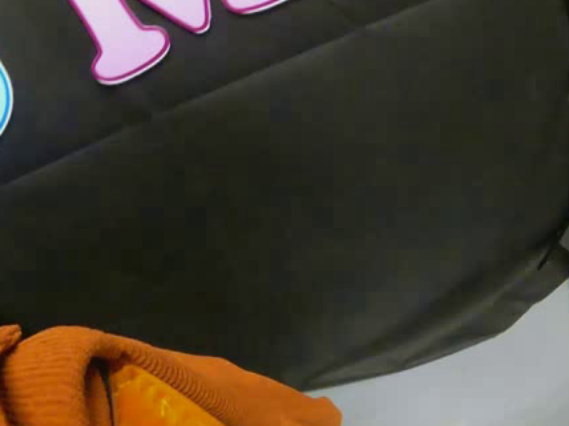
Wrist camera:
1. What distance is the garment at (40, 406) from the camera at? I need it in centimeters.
8.1 centimeters
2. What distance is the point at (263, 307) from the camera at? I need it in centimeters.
73.3 centimeters
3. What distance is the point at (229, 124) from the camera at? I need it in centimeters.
55.1 centimeters
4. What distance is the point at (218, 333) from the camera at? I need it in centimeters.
74.4 centimeters
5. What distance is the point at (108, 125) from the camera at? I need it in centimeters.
50.8 centimeters
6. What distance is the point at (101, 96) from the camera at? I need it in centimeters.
48.8 centimeters
